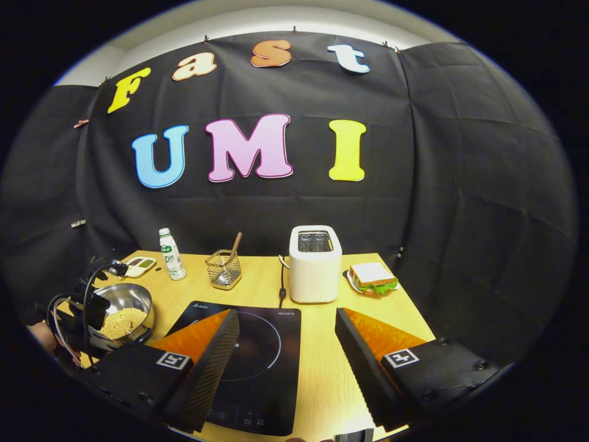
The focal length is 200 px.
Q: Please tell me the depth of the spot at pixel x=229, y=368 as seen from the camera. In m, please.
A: 0.228 meters
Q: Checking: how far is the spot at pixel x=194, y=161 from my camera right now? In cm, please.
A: 79.4 centimeters
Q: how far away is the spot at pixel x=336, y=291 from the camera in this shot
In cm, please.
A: 46.8 centimeters
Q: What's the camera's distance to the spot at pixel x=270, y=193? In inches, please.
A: 34.1 inches
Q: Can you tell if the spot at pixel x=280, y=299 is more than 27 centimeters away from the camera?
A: Yes
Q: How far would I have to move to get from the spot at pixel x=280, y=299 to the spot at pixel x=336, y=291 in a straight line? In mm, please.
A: 163 millimeters
